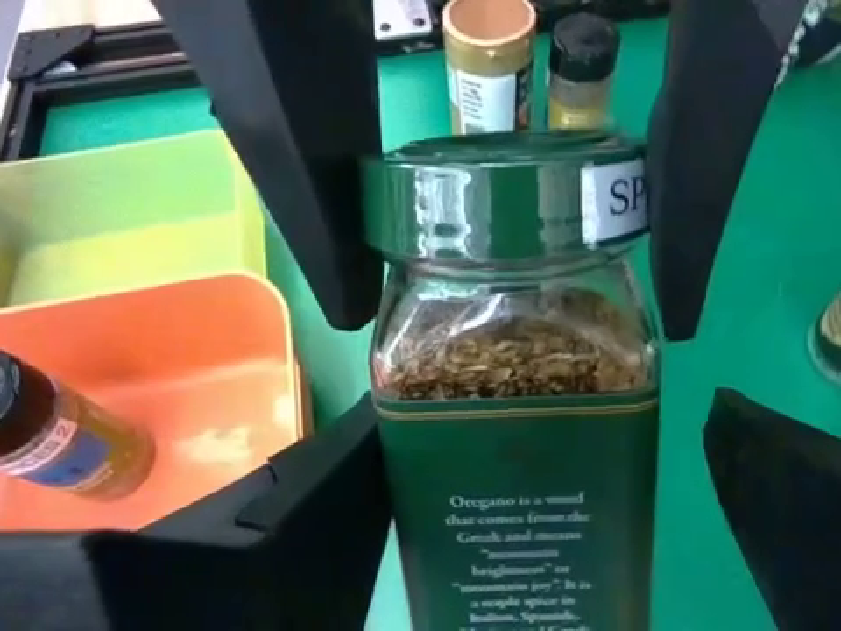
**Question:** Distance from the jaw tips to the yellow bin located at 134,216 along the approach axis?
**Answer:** 30.1 cm

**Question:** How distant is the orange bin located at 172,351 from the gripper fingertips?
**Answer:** 30.3 cm

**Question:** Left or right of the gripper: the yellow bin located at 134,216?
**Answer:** Left

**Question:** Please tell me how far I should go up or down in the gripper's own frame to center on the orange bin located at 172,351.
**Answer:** Down by 7.5 cm

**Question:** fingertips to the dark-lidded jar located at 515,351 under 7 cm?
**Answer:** Yes

